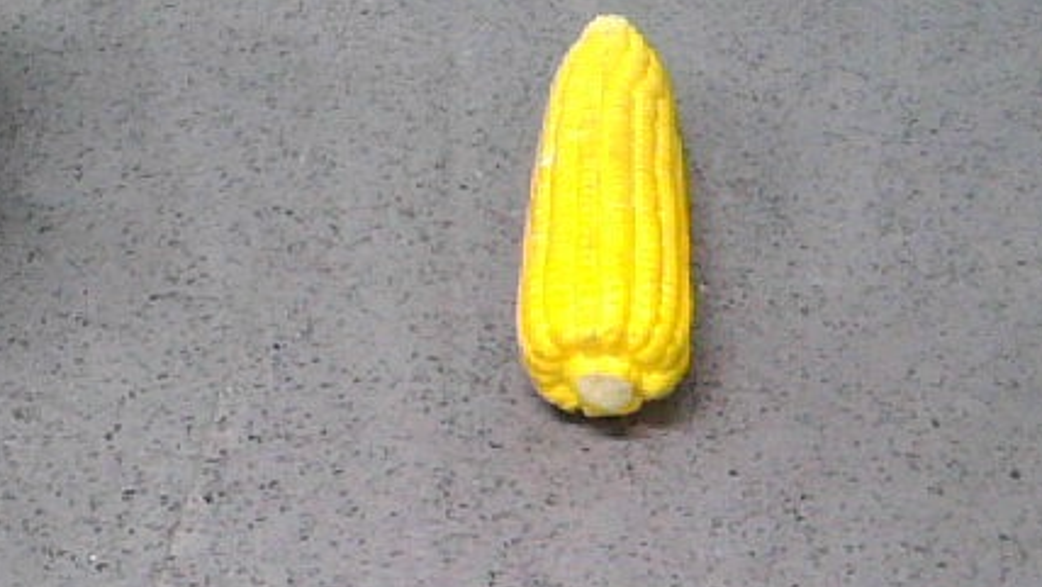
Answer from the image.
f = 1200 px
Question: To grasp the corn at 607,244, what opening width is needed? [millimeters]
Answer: roughly 48 mm

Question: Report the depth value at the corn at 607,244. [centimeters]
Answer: roughly 34.7 cm

